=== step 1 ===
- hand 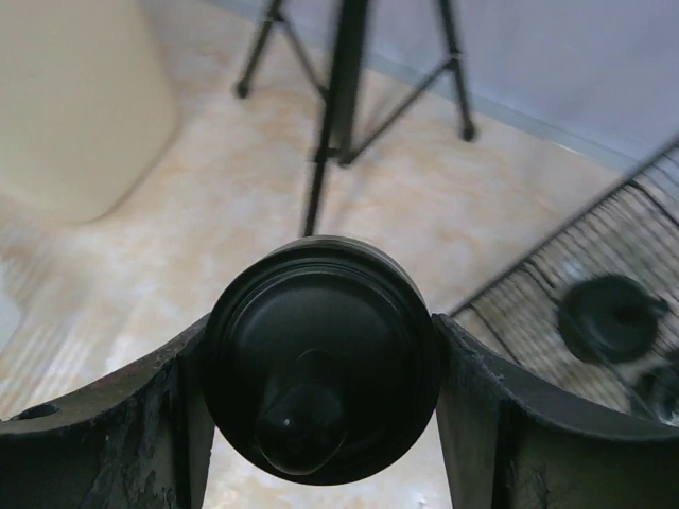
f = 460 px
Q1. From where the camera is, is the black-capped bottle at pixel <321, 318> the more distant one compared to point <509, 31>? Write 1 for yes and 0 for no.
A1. 0

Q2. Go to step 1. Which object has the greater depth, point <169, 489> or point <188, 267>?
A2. point <188, 267>

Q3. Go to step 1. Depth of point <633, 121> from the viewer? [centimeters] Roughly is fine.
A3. 48 centimetres

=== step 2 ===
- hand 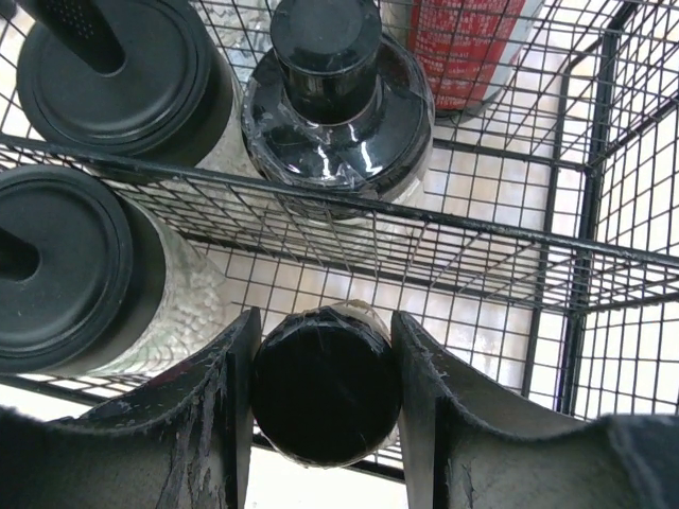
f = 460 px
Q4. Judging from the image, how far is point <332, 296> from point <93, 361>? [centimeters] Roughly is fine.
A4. 14 centimetres

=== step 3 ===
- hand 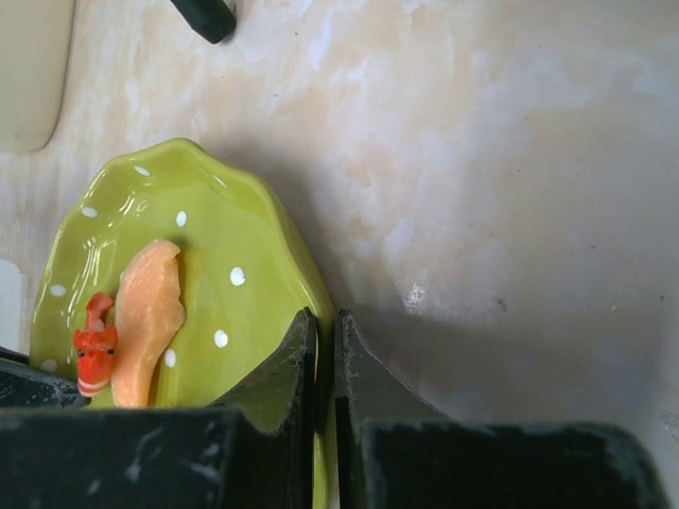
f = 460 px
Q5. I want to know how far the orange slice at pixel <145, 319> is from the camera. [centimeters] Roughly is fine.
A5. 19 centimetres

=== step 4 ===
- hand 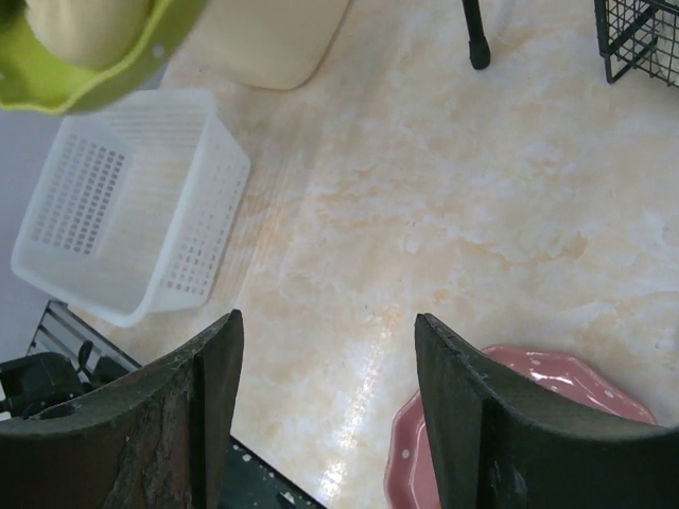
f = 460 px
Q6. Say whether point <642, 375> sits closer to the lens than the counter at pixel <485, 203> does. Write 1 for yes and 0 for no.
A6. 1

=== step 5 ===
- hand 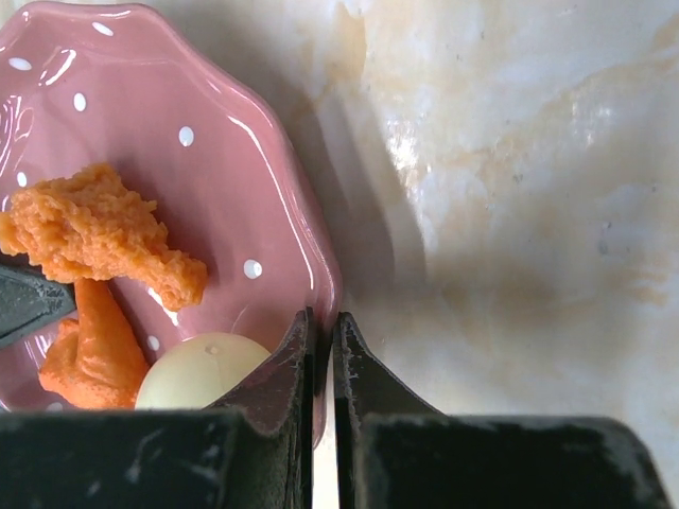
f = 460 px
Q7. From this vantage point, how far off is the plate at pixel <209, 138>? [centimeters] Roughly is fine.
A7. 15 centimetres

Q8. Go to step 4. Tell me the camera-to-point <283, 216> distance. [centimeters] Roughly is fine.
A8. 52 centimetres

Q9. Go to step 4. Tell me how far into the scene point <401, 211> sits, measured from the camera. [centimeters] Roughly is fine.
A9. 44 centimetres

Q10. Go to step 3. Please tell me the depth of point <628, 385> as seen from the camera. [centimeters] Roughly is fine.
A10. 10 centimetres

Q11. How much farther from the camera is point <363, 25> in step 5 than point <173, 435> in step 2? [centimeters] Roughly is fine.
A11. 6 centimetres

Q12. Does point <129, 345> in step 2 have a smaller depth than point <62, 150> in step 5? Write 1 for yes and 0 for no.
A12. 1

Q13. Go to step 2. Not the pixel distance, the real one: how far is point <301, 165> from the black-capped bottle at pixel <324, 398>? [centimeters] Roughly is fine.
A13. 6 centimetres

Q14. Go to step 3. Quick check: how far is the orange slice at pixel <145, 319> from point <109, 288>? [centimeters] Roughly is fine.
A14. 5 centimetres

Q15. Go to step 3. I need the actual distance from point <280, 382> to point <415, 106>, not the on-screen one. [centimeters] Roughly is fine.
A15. 10 centimetres

